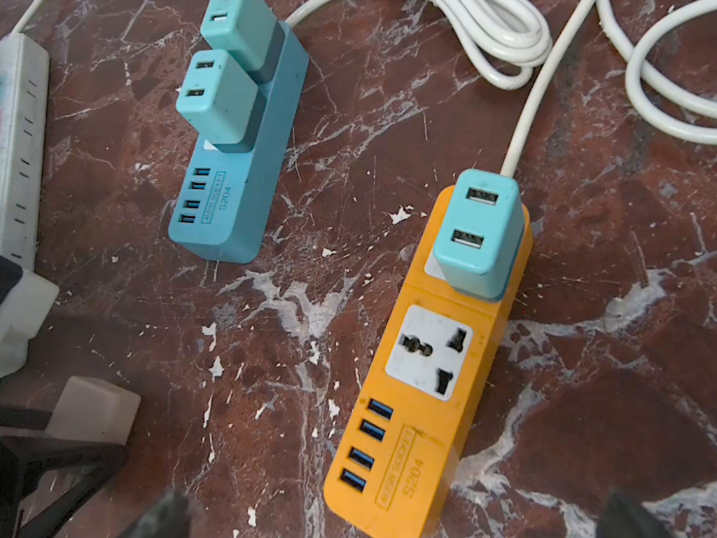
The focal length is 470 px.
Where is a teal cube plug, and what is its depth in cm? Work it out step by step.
Pixel: (221, 102)
Endpoints: (195, 127), (250, 77)
Span in the image = sqrt((250 - 195)^2 + (127 - 77)^2) = 74 px
Actual span: about 4.4 cm
Depth = focal length * actual span / span in the image = 470 * 4.4 / 74 = 27.9 cm
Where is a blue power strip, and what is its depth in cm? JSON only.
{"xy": [221, 210], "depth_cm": 29.4}
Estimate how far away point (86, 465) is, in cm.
25.6
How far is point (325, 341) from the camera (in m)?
0.277
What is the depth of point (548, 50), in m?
0.283
